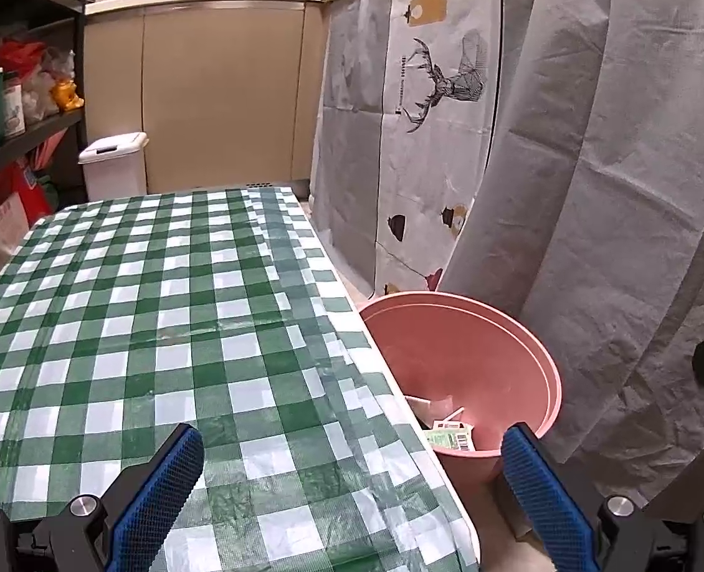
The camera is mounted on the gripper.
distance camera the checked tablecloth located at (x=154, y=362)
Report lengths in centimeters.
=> It's 29.5 centimeters away.
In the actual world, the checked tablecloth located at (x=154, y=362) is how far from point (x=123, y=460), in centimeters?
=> Somewhere around 10.0 centimeters.
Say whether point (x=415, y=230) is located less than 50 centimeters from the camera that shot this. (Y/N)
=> N
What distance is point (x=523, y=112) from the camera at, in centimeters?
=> The depth is 40.6 centimeters.
